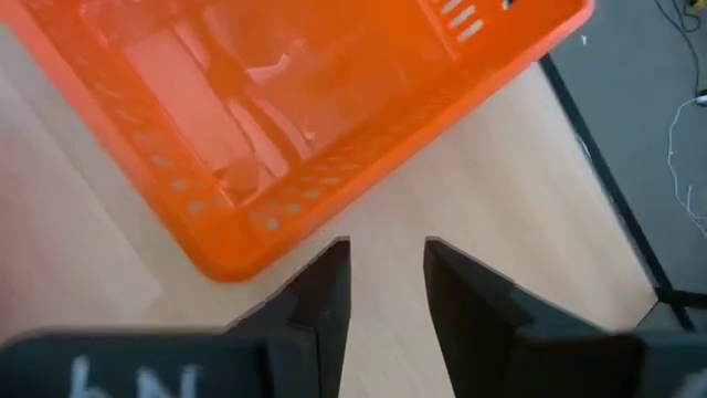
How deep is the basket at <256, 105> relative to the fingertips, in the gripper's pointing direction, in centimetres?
18 cm
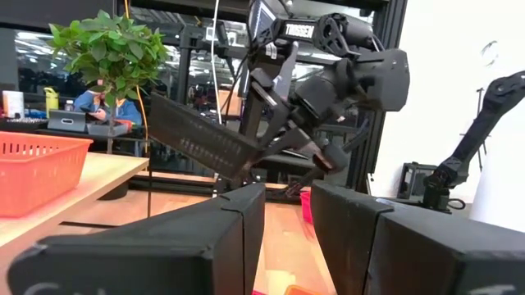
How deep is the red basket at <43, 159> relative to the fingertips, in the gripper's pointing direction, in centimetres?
13 cm
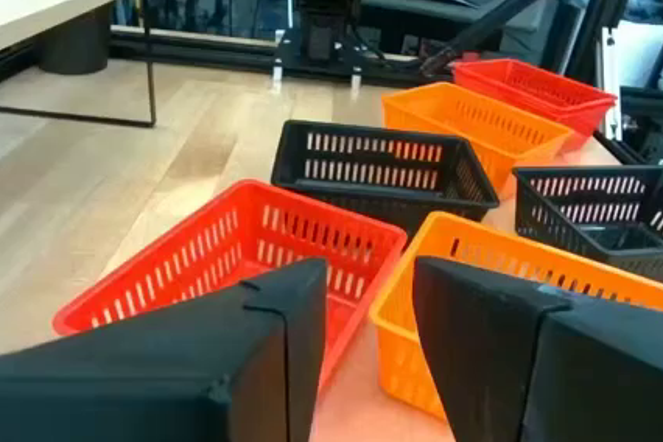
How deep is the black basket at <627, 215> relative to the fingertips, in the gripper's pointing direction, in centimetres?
32 cm
